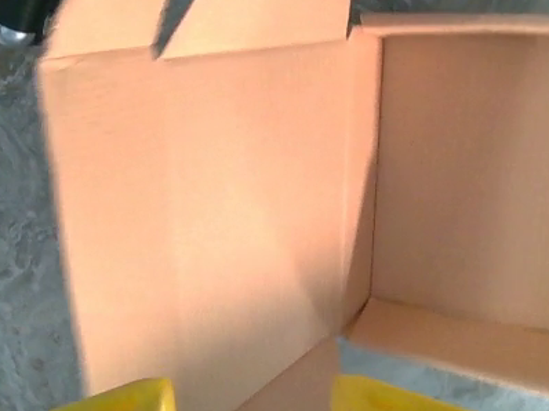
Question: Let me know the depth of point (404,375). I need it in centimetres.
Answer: 31cm

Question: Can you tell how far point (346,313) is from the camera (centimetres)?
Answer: 28cm

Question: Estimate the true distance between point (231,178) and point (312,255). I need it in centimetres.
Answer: 7cm

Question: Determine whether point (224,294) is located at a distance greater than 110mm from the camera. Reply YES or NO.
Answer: YES

